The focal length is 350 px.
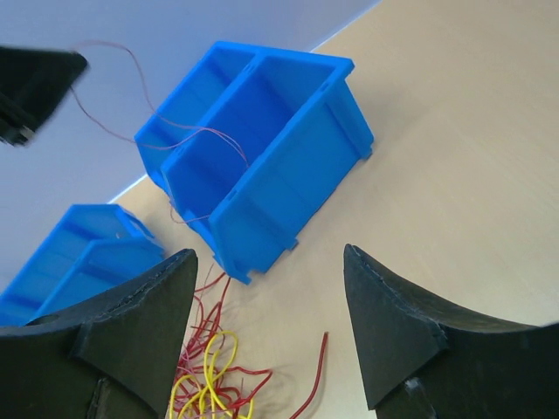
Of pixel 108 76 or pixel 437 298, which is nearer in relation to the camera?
pixel 437 298

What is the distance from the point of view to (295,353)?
330 millimetres

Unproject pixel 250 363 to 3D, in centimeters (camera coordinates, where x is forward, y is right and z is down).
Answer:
(35.2, -3.2, 15.5)

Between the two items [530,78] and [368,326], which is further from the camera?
[530,78]

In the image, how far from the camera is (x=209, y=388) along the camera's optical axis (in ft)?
1.051

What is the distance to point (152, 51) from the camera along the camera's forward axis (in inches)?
21.06

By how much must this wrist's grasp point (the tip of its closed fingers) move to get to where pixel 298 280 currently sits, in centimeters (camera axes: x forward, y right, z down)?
(22.1, 2.4, 5.4)

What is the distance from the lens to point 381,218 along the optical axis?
351mm

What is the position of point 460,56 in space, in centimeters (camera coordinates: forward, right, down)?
(39.7, 20.9, -18.1)

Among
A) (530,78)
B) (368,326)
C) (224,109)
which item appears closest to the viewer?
(368,326)

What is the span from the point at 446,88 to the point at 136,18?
1.434ft

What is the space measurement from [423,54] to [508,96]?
0.136 meters

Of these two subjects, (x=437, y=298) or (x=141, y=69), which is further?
(x=141, y=69)

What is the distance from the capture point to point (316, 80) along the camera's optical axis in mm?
380

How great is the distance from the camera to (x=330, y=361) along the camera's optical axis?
307mm

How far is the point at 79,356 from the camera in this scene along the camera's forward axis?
6.3 centimetres

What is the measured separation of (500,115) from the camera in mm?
332

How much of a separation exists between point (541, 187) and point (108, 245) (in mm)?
470

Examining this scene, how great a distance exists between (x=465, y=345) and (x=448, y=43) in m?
0.468

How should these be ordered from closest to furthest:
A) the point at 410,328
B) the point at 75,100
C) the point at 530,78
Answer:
the point at 410,328 < the point at 530,78 < the point at 75,100

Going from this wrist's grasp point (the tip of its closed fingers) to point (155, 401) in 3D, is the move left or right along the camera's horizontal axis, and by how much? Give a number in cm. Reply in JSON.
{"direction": "left", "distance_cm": 3.2}

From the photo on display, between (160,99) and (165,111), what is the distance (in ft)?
0.267

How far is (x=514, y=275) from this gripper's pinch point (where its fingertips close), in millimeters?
217

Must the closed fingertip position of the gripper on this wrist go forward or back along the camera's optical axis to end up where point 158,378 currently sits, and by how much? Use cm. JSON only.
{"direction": "back", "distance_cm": 4.6}

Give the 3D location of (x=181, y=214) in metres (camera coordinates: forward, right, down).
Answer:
(0.452, -0.131, 0.003)

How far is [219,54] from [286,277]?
0.365m

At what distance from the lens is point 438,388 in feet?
0.204
